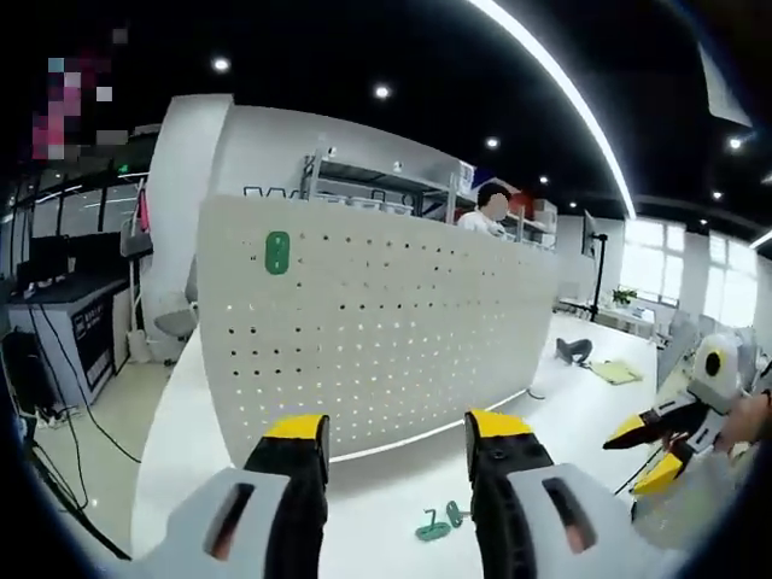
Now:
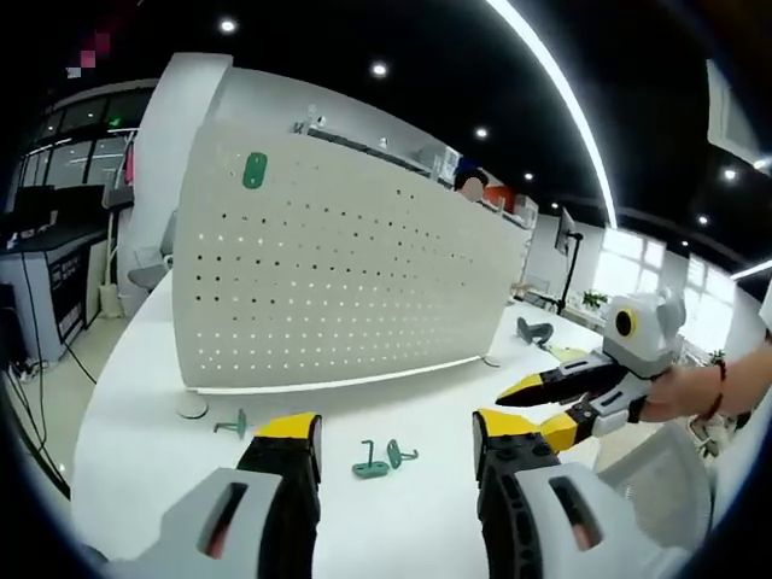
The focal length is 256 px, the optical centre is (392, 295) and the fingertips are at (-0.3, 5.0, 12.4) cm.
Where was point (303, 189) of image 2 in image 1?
[330, 262]
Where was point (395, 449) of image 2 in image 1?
[454, 509]
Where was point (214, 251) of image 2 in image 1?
[245, 323]
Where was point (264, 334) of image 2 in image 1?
[309, 401]
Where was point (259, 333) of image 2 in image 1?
[303, 400]
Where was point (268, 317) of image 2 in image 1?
[309, 385]
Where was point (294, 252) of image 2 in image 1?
[324, 318]
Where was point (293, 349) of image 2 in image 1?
[340, 411]
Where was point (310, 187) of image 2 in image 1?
[337, 259]
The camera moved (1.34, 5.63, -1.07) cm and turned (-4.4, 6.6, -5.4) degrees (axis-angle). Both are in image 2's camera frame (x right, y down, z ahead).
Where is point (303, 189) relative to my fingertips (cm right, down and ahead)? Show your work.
In image 1: (330, 262)
Lens distortion: too large to triangulate
Depth by eye ≈ 28.5 cm
Right of the camera ≈ -11.1 cm
Down from the camera ≈ -13.1 cm
From the fingertips = (right, down, depth) − fingertips = (-11.1, -13.1, 28.5) − (-0.3, 5.0, 12.4) = (-10.8, -18.1, 16.1) cm
Would the fingertips close on that exact spot? no
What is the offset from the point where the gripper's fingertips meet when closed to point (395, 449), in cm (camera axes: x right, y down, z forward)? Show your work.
In image 1: (454, 509)
Lens distortion: too large to triangulate
Depth by eye ≈ 28.4 cm
Right of the camera ≈ 0.4 cm
Down from the camera ≈ 19.7 cm
From the fingertips = (right, down, depth) − fingertips = (0.4, 19.7, 28.4) − (-0.3, 5.0, 12.4) = (0.7, 14.7, 16.0) cm
Would the fingertips close on that exact spot? no
